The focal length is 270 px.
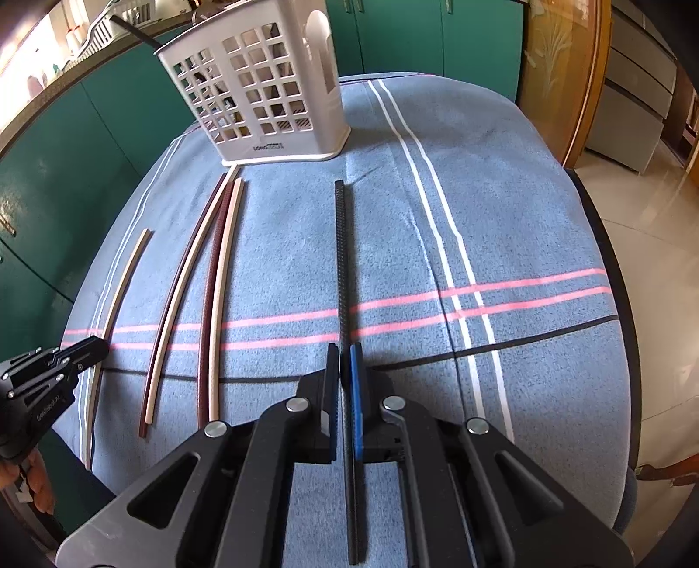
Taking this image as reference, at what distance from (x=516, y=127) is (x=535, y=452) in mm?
295

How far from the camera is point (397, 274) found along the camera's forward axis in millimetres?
152

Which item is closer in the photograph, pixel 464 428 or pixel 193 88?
pixel 464 428

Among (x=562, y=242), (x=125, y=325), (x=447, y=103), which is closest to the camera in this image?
(x=562, y=242)

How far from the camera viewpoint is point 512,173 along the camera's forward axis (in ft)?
0.583

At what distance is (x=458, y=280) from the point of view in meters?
0.143

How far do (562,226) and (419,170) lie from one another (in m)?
0.120

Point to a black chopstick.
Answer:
(341,245)

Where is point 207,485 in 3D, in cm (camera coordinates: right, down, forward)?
(-3.3, 4.8, 4.4)

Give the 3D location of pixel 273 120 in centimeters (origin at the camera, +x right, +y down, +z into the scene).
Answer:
(-6.0, -13.6, 18.8)

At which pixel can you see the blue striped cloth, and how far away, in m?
(503, 210), 0.162 m

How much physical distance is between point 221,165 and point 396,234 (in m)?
0.213

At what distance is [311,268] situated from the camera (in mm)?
164

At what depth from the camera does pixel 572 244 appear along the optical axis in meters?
0.139

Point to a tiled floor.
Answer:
(647, 210)

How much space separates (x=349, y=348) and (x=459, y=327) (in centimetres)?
5.8

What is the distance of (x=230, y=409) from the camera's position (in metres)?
0.126

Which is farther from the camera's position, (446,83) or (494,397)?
(446,83)

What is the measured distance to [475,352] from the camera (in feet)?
0.397

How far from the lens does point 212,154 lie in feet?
0.880
